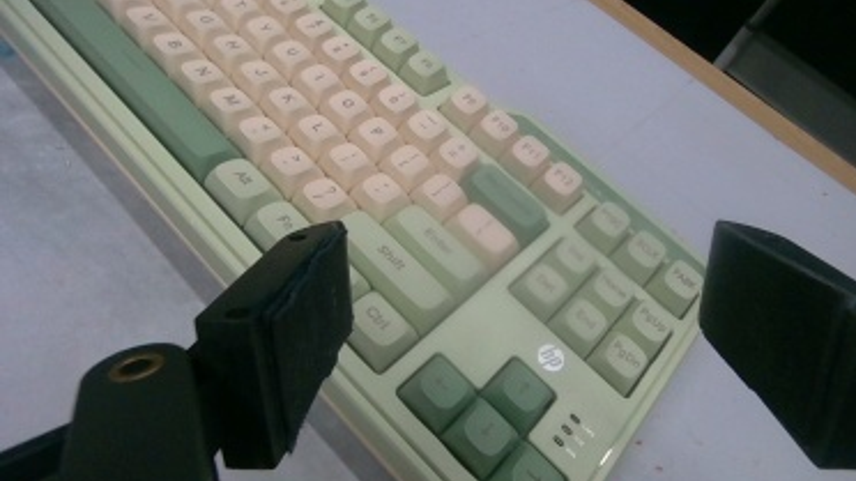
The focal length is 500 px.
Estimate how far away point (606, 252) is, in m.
0.21
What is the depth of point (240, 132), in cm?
18.6
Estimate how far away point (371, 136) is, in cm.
20.4
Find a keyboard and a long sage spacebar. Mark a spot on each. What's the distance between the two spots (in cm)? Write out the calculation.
Keyboard: pixel (281, 116), depth ≈ 19.8 cm
Long sage spacebar: pixel (187, 134), depth ≈ 17.9 cm
Offset across the image ≈ 2.9 cm
Depth offset = 19.8 - 17.9 = 1.9 cm
Total distance = sqrt(offset across the image^2 + depth offset^2) = sqrt(2.9^2 + 1.9^2) = 3.5 cm
